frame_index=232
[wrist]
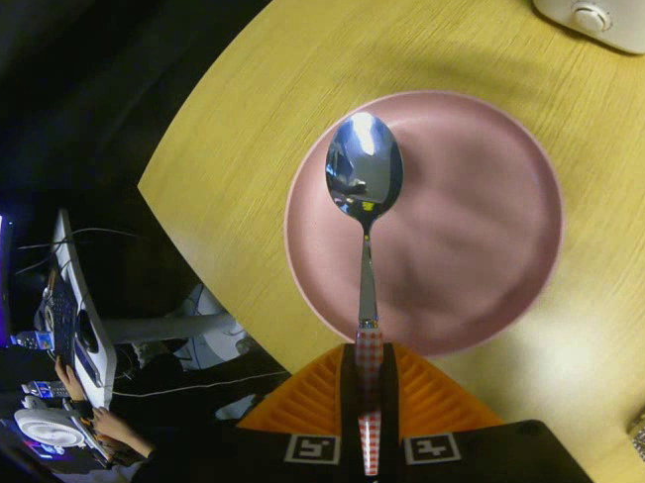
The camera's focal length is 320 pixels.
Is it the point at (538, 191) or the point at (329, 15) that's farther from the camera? the point at (329, 15)
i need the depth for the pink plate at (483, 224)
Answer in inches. 7.9 inches
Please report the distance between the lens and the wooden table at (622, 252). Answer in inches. 6.0 inches
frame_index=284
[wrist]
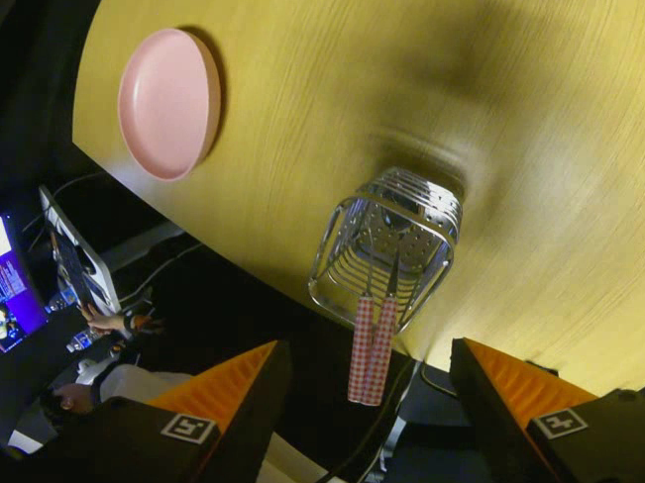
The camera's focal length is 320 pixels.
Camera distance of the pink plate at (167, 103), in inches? 13.6 inches
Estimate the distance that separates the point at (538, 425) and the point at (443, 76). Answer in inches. 10.0 inches
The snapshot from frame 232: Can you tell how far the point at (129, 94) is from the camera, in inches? 23.6 inches
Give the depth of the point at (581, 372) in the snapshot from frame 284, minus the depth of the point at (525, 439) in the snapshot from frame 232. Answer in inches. 8.1 inches
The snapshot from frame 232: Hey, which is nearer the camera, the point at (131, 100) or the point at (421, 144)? the point at (421, 144)
